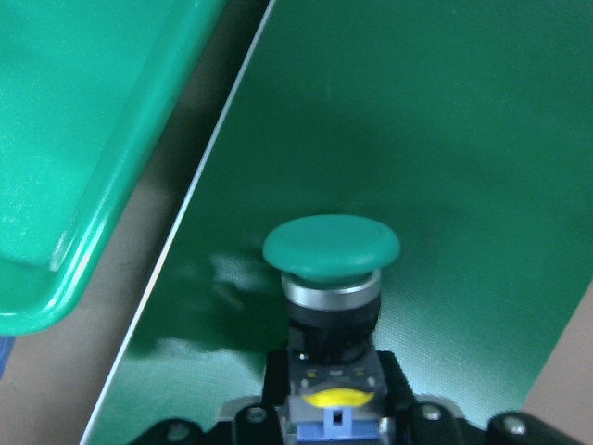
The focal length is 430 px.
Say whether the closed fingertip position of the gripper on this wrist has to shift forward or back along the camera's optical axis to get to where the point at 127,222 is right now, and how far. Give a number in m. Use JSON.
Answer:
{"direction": "forward", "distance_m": 0.039}

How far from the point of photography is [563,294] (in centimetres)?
16.5

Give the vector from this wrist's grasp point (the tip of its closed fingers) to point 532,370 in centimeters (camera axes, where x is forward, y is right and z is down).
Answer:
(1.0, 8.1, 0.1)

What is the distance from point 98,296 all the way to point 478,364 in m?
0.170

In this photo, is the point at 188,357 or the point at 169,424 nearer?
the point at 169,424

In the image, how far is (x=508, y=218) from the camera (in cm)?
15.6

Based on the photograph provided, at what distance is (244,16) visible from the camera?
191 millimetres

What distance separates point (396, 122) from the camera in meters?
0.143

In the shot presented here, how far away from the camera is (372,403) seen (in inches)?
4.81

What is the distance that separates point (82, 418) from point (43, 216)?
0.342 feet

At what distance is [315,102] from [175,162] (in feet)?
0.288

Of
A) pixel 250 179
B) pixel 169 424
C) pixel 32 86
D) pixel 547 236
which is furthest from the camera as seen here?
pixel 32 86

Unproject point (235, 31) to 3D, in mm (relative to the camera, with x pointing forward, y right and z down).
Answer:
(191, -28, -85)

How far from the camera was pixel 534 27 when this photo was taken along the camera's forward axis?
0.144 m

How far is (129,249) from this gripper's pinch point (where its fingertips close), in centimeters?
11.0

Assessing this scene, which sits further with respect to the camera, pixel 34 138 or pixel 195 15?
pixel 34 138

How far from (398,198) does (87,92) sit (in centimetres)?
13.8

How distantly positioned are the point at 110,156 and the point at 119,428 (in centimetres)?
10.5

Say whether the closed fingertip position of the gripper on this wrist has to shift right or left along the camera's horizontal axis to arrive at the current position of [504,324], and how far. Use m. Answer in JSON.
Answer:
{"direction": "right", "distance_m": 0.067}

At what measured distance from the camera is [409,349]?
161 mm

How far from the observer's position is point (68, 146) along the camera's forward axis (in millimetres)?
187

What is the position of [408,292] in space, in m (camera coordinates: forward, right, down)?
(0.156, 0.040, 0.025)

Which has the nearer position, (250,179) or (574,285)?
(250,179)

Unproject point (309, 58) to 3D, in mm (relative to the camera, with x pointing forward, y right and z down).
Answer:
(134, 3, -51)

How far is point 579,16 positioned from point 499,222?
0.075 m

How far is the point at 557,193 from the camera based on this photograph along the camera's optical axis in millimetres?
157

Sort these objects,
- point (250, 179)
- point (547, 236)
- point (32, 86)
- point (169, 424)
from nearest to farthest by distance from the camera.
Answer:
point (169, 424) < point (250, 179) < point (547, 236) < point (32, 86)
